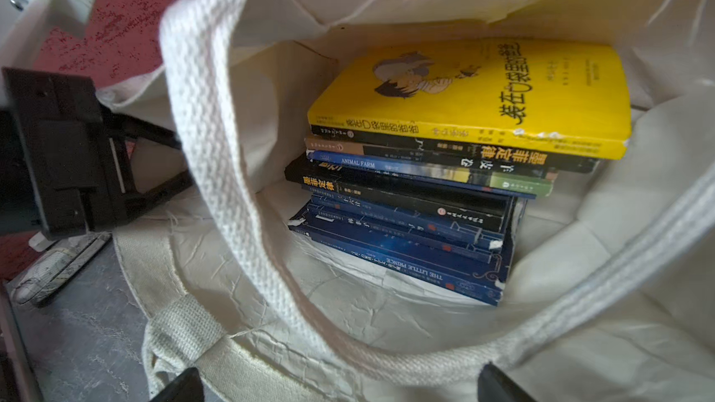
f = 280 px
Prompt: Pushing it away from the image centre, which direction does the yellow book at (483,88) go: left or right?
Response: Right

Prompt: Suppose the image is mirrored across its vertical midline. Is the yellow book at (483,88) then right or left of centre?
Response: Left

